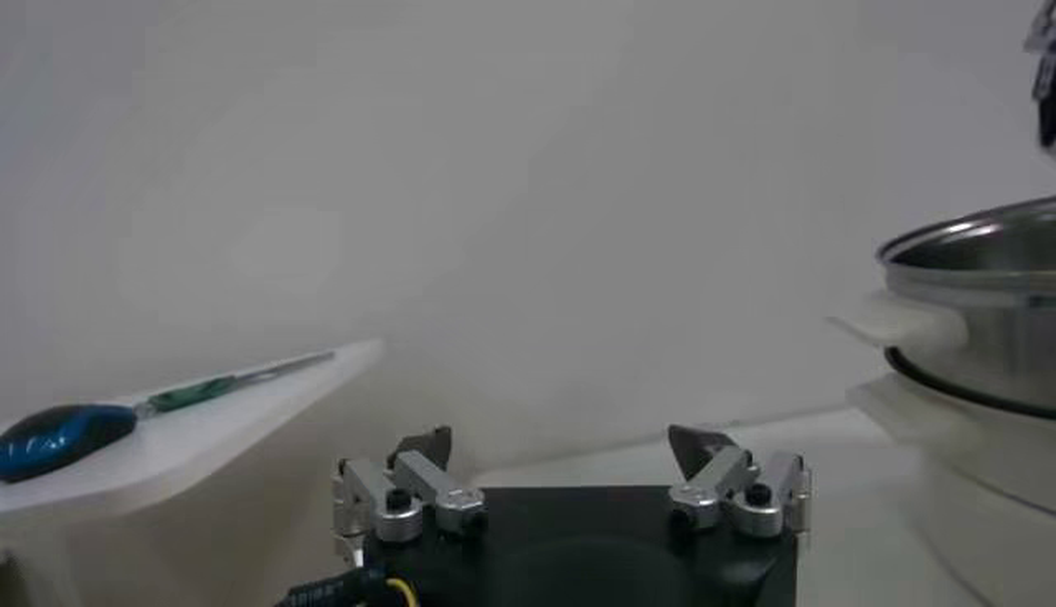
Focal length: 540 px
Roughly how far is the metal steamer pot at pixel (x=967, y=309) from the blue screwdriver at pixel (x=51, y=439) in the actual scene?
57.3 cm

